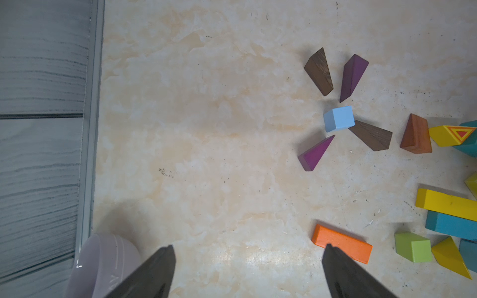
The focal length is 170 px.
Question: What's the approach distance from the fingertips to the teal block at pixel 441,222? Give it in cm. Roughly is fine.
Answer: 13 cm

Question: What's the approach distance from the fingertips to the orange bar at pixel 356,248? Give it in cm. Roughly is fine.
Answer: 11 cm

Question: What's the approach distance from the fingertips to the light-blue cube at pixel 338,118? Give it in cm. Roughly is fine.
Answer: 19 cm

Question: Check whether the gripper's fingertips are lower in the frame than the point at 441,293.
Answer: no

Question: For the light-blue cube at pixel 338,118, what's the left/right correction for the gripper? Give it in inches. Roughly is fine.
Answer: right by 6 in

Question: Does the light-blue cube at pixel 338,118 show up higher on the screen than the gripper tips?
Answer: yes

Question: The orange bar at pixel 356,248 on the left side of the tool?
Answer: no

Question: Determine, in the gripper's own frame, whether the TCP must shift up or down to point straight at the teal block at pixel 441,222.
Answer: down

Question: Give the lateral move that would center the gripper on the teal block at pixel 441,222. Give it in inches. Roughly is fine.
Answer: right by 12 in

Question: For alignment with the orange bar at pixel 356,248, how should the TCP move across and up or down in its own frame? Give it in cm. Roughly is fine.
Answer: right by 17 cm; down by 15 cm

